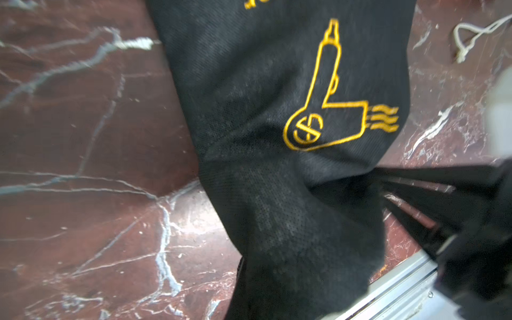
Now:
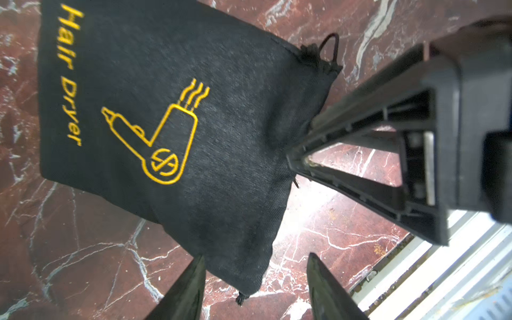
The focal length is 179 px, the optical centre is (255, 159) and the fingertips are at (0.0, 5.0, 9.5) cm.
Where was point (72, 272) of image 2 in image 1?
[42, 204]
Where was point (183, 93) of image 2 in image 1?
[379, 107]
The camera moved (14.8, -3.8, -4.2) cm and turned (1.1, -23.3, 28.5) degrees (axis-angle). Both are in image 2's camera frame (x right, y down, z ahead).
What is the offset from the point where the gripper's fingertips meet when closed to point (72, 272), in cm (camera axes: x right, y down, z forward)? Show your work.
In image 1: (42, 204)
Lens distortion: small
With the camera's turn undone = (42, 204) rotated by (-1.1, 23.3, -28.5) degrees = (194, 252)
Parallax in x = 194 − 72 = 122 px
Pixels from centre = 194 − 255 = -61 px
Depth = (focal length × move right − pixels from centre × move ahead) ÷ parallax = (179 × 14.8 − (-61) × (-4.2)) ÷ 122 = (2649.2 − 256.2) ÷ 122 = 2393 ÷ 122 = 19.6 cm
Right of the camera ≈ -20.1 cm
Down from the camera ≈ 11.7 cm
Offset = (right, down, depth) − fingertips = (-20.1, 11.7, 19.6) − (0.0, 5.0, 9.5) = (-20.1, 6.7, 10.1) cm
Is that point where the fingertips would close? no
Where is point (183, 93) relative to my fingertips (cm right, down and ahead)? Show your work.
In image 1: (379, 107)
Lens distortion: small
With the camera's turn undone = (379, 107) rotated by (-1.1, 23.3, -28.5) degrees = (463, -11)
Parallax in x = 463 − 183 = 280 px
Pixels from centre = 463 − 255 = 208 px
Depth = (focal length × move right − pixels from centre × move ahead) ÷ parallax = (179 × 14.8 − 208 × (-4.2)) ÷ 280 = (2649.2 − (-873.6)) ÷ 280 = 3522.8 ÷ 280 = 12.6 cm
Right of the camera ≈ -5.1 cm
Down from the camera ≈ -4.3 cm
Offset = (right, down, depth) − fingertips = (-5.1, -4.3, 12.6) − (0.0, 5.0, 9.5) = (-5.1, -9.3, 3.1) cm
Is that point where the fingertips would close? no
